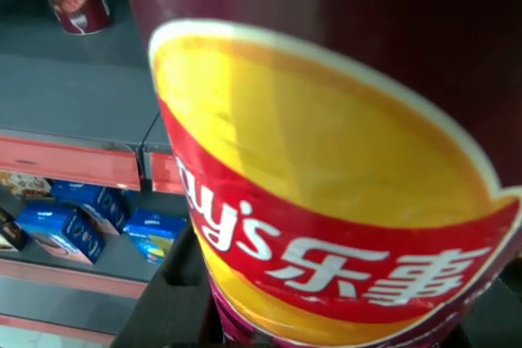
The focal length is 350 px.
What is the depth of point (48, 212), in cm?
63.6
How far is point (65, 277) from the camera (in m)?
0.71
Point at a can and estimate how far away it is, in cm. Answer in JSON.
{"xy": [389, 127], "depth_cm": 3.9}
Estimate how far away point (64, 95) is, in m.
0.41
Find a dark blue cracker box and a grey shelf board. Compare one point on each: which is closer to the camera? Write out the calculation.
Dark blue cracker box: pixel (61, 230), depth ≈ 62.0 cm
Grey shelf board: pixel (53, 86), depth ≈ 41.6 cm
Compare the depths: 41.6 < 62.0
Answer: grey shelf board
